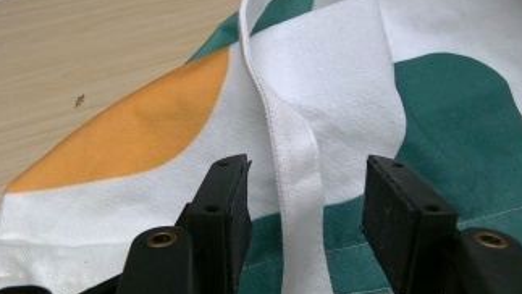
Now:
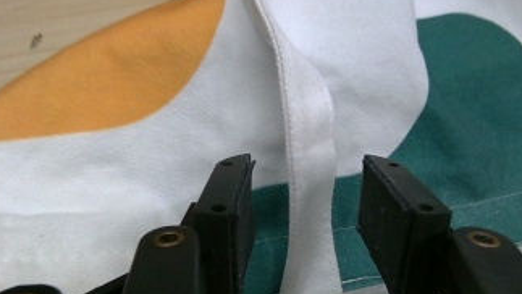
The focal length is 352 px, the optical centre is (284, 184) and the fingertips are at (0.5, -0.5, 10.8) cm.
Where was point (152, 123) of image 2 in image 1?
[172, 167]
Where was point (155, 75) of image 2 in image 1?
[174, 128]
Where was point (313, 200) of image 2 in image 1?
[303, 225]
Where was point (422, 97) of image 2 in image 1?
[401, 131]
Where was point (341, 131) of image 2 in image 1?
[331, 165]
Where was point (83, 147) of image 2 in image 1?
[117, 190]
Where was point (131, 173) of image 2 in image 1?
[156, 209]
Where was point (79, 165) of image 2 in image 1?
[115, 204]
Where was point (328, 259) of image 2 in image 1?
[322, 276]
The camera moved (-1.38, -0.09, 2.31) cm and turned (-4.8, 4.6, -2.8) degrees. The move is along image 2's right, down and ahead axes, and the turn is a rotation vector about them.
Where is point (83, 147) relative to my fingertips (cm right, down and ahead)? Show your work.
Same point in image 1: (117, 190)
Lens distortion: small
With the camera's turn undone = (117, 190) rotated by (4.8, -4.6, 2.8) degrees = (81, 151)
Shift in y = 151 − 147 = 4 px, too small to triangulate
Depth ≈ 15.8 cm
Right of the camera = (x − centre x) × depth ÷ focal length = (83 − 284) × 15.8 ÷ 352 = -9.0 cm
Down from the camera = (y − centre y) × depth ÷ focal length = (147 − 184) × 15.8 ÷ 352 = -1.7 cm
From the fingertips = (right, down, depth) − fingertips = (-9.0, -1.7, 15.8) − (0.5, -0.5, 10.8) = (-9.5, -1.2, 5.0) cm
Between the fingers? no
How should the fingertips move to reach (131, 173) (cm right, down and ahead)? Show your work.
Same point in image 1: (156, 209)
Lens distortion: small
With the camera's turn undone = (156, 209) rotated by (4.8, -4.6, 2.8) degrees = (123, 173)
Shift in x = 123 − 131 = -8 px, too small to triangulate
Depth ≈ 16.3 cm
Right of the camera = (x − centre x) × depth ÷ focal length = (131 − 284) × 16.3 ÷ 352 = -7.1 cm
Down from the camera = (y − centre y) × depth ÷ focal length = (173 − 184) × 16.3 ÷ 352 = -0.5 cm
From the fingertips = (right, down, depth) − fingertips = (-7.1, -0.5, 16.3) − (0.5, -0.5, 10.8) = (-7.6, 0.0, 5.5) cm
Between the fingers? no
